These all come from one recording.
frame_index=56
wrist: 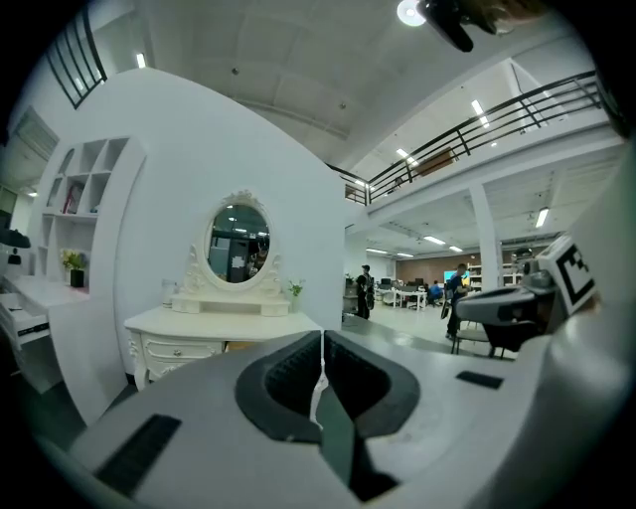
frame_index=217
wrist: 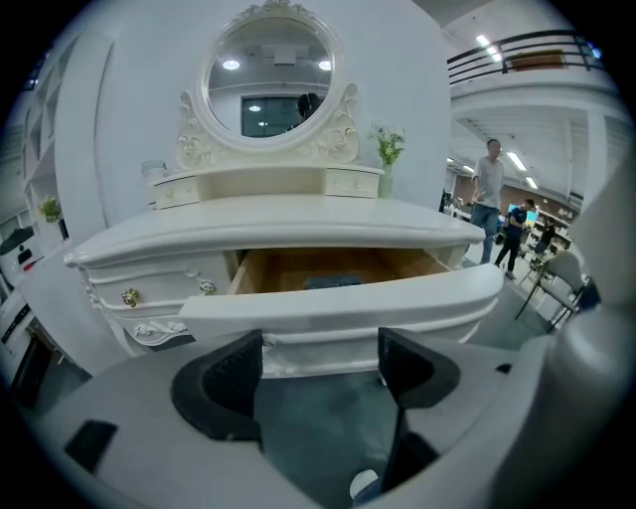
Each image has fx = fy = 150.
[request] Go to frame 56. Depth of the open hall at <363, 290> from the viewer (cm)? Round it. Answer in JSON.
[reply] {"value_cm": 371}
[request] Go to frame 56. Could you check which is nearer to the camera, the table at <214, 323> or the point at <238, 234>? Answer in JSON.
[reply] {"value": "table at <214, 323>"}
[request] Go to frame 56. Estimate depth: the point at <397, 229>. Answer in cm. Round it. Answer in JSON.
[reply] {"value_cm": 395}
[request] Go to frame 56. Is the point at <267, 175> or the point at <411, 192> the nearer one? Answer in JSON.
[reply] {"value": "point at <267, 175>"}
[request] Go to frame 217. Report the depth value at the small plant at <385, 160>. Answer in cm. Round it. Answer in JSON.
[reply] {"value_cm": 44}
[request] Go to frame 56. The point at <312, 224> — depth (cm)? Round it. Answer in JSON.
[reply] {"value_cm": 125}
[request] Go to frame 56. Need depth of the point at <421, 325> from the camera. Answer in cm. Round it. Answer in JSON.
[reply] {"value_cm": 292}
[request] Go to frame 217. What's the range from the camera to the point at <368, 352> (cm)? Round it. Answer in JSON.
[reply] {"value_cm": 10}
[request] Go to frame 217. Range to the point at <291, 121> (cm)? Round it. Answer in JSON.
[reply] {"value_cm": 41}
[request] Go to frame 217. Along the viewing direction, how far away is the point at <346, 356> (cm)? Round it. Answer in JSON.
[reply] {"value_cm": 10}
